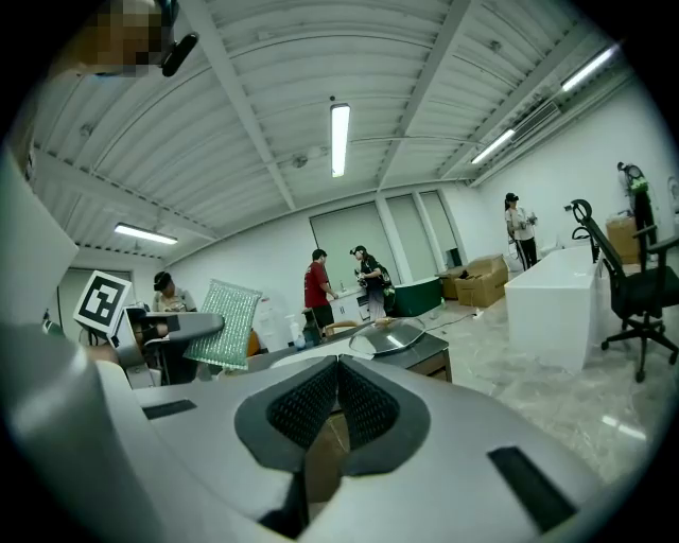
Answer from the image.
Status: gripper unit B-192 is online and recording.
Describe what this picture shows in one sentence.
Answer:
A fisheye view past a gripper's jaws shows a white-walled room with several people standing around, cardboard boxes, a white desk and an office chair.
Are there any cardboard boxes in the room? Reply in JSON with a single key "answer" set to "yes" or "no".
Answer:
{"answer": "yes"}
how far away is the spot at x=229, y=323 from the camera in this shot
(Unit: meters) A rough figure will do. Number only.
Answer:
0.2
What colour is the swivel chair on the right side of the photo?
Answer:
Black
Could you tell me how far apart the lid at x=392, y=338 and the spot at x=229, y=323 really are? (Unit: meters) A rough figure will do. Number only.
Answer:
0.5
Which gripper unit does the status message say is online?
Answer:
B-192
